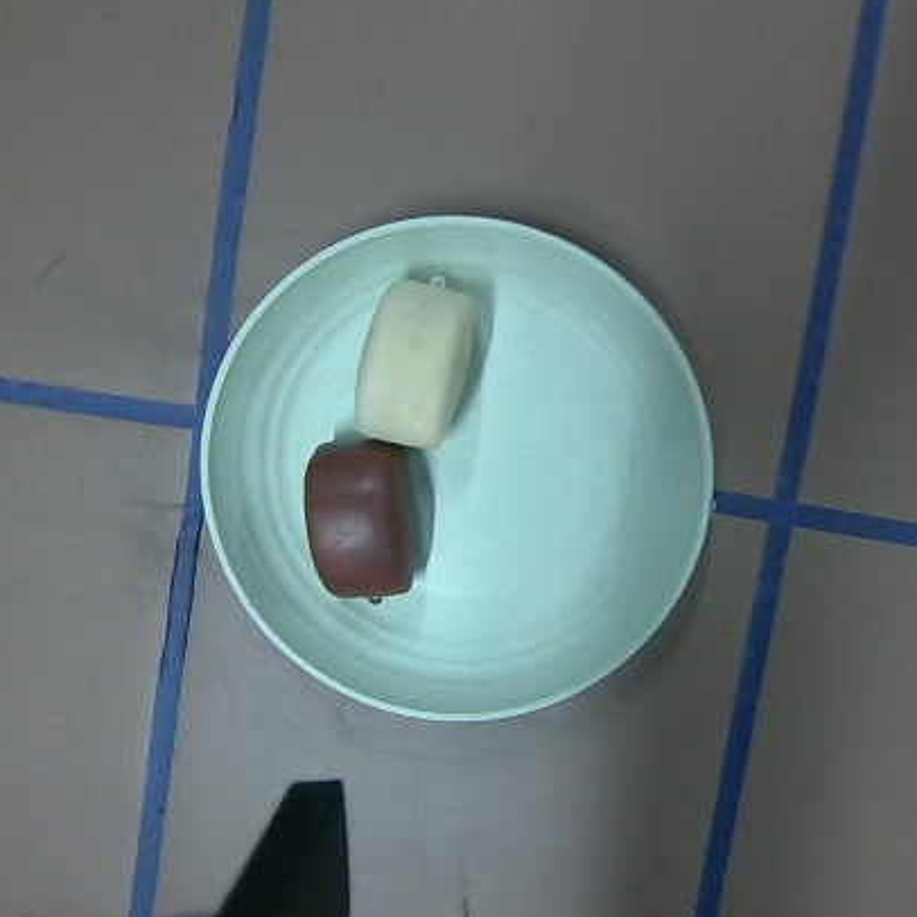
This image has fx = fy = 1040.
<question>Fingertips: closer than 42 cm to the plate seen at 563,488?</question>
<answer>Yes.</answer>
